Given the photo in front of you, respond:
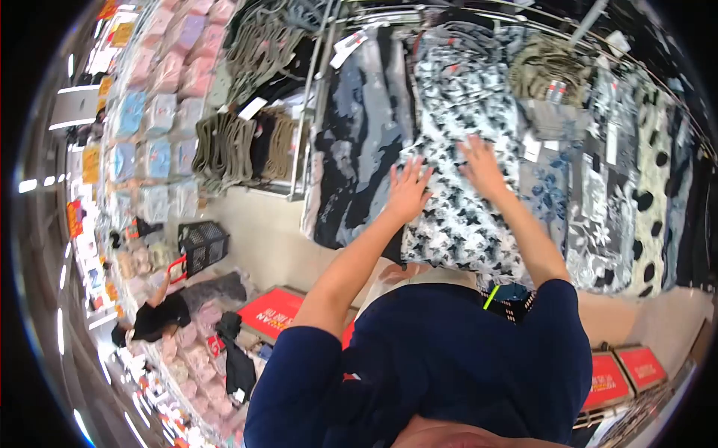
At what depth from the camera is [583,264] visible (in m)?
0.416

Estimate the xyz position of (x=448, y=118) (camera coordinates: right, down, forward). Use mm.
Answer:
(206, -292, 552)

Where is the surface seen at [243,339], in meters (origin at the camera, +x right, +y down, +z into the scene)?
(-0.781, 0.688, 1.106)

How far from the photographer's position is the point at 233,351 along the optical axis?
108.9cm

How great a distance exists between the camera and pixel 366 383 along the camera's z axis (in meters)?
0.221

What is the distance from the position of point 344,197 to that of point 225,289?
6.123 ft

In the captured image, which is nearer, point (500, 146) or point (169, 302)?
point (500, 146)

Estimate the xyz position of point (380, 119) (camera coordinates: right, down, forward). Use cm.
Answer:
(2.2, -28.9, 57.8)

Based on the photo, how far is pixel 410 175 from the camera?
1.832 feet

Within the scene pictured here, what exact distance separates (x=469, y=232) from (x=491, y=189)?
12.4 cm

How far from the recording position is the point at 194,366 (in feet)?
6.298

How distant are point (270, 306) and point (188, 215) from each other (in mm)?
1183

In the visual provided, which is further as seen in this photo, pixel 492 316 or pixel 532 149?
pixel 532 149

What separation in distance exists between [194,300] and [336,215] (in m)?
1.656

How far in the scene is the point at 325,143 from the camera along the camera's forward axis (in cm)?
62.9

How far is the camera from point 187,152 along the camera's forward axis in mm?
1521

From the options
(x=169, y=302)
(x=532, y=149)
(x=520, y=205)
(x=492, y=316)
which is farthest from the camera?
(x=169, y=302)

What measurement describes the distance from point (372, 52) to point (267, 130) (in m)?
0.407

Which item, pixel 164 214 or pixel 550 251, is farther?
pixel 164 214

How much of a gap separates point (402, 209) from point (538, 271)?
1.089 ft

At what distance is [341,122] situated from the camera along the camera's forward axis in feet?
1.986

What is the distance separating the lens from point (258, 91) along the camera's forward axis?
713 mm

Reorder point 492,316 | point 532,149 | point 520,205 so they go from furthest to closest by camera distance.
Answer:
point 532,149 → point 520,205 → point 492,316
